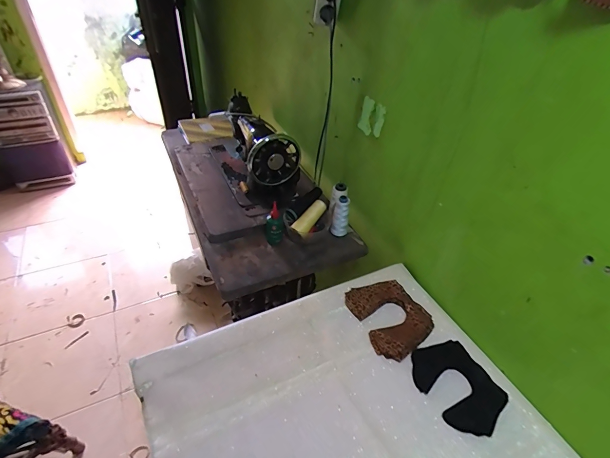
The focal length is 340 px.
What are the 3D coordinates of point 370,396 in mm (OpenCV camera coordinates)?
(113, 291, 598)

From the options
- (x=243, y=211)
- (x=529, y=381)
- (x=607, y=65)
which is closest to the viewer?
(x=607, y=65)

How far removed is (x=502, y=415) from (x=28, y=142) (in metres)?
2.455

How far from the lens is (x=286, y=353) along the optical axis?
651 mm

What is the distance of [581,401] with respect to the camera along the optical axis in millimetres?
527

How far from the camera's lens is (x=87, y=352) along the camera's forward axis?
1367mm

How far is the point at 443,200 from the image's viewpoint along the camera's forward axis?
0.681m

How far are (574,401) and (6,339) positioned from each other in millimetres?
1825

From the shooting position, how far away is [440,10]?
57.7cm

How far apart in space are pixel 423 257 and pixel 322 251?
24.0cm

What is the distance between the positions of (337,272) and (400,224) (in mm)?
338

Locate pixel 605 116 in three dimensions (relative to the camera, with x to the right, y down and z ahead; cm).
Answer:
(36.3, -13.6, 41.6)

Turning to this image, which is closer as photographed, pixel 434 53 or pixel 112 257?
pixel 434 53

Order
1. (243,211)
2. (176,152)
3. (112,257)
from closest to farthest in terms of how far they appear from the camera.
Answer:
(243,211) < (176,152) < (112,257)

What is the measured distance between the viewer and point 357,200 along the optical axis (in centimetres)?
92.7

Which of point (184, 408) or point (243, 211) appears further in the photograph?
point (243, 211)

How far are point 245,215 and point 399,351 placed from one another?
51.0 cm

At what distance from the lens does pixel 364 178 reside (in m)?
0.896

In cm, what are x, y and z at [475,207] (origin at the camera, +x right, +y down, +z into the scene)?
(30.9, -3.9, 62.2)

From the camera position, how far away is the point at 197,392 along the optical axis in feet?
1.931

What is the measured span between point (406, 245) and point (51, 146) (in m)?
2.145

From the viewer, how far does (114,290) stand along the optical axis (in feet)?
5.259
